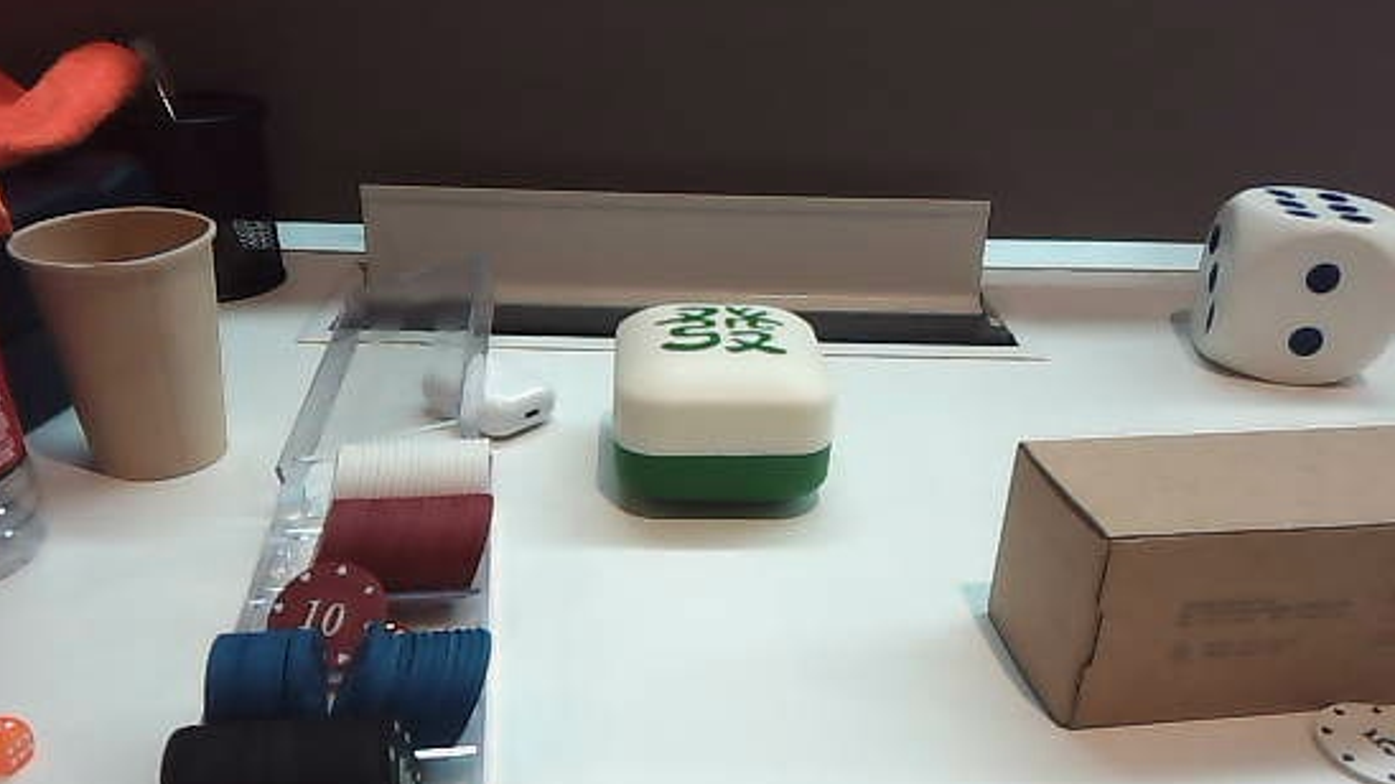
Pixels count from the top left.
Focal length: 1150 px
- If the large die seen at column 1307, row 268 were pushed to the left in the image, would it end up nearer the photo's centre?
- yes
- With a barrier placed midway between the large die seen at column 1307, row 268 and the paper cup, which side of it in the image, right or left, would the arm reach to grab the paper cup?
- left
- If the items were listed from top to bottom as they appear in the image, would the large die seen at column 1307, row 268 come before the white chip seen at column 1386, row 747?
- yes
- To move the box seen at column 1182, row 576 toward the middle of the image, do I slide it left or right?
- left
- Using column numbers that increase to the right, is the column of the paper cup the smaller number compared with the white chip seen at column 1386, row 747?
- yes
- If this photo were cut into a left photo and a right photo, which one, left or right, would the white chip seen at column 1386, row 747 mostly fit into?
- right
